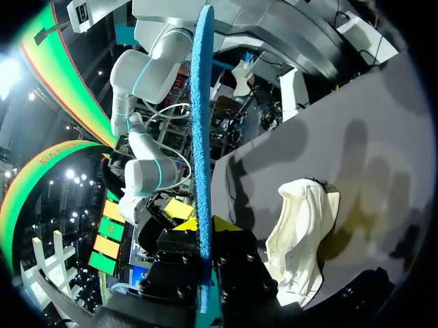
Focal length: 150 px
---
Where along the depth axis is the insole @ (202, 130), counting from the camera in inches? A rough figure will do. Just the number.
2

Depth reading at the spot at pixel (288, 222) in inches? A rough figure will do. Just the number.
9

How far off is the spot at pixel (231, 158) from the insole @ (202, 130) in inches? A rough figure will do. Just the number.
29

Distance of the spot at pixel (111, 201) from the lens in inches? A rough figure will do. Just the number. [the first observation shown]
208

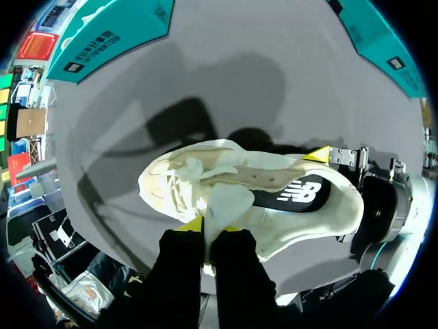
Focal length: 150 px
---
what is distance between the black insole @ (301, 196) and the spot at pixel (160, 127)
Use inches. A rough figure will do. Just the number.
9

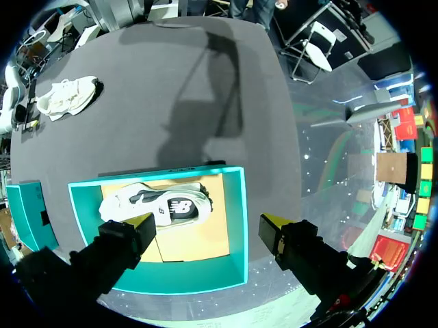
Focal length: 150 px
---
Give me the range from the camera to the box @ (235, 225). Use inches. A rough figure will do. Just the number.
12

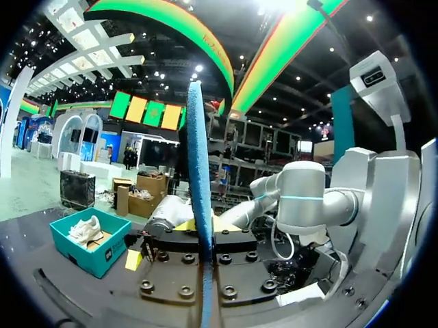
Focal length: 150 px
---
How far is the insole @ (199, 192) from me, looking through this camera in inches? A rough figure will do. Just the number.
3

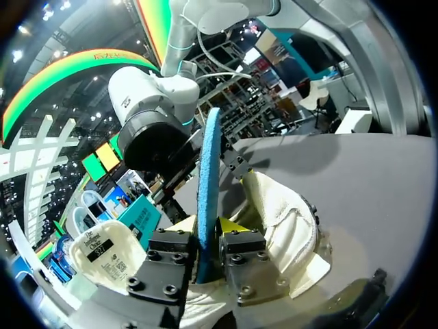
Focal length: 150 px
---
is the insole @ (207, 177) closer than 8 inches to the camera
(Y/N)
Y

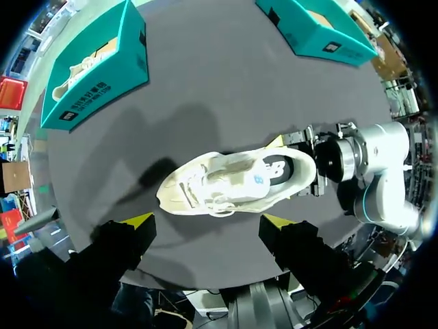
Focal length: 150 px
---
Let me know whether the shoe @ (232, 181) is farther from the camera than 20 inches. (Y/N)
N

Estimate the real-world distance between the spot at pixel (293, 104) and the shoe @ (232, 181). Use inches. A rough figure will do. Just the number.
9

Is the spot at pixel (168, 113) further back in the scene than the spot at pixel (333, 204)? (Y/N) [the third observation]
N

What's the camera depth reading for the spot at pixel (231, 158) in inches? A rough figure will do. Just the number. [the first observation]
31

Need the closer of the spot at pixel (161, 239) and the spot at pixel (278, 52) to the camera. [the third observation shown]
spot at pixel (161, 239)

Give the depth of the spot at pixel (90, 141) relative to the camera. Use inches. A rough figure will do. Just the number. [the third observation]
12

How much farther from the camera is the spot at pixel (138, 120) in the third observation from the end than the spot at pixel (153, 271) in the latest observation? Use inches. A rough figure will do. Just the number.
229

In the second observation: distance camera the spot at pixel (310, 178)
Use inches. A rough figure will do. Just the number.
6

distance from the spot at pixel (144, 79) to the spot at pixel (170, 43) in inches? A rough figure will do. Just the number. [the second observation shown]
3

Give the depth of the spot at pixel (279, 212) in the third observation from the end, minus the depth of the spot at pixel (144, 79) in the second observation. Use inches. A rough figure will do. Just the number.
4

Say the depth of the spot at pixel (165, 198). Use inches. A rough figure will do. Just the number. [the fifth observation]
7

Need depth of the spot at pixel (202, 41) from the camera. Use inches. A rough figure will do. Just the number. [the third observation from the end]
118

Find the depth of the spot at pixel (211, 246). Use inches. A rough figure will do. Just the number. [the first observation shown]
3

